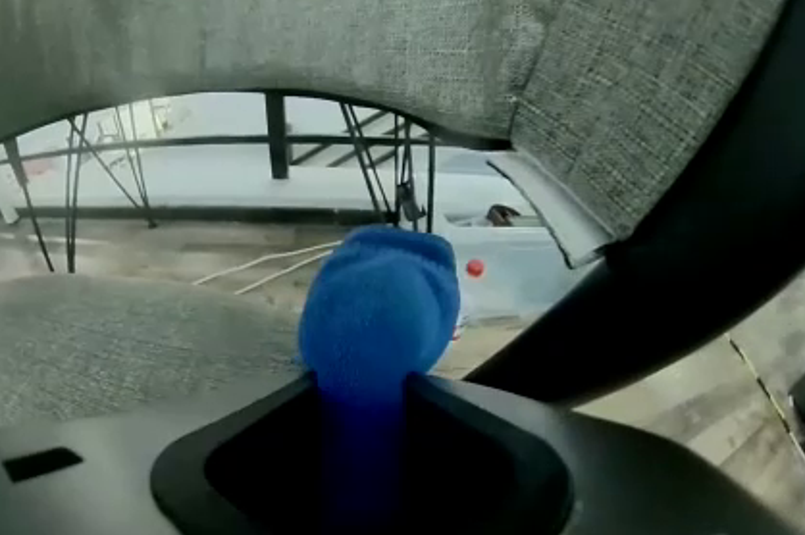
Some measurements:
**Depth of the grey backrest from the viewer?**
~5.6 cm.

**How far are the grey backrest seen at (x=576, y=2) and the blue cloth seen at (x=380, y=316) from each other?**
~11.7 cm.

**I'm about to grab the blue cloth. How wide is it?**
~6.1 cm.

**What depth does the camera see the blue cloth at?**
~10.6 cm.

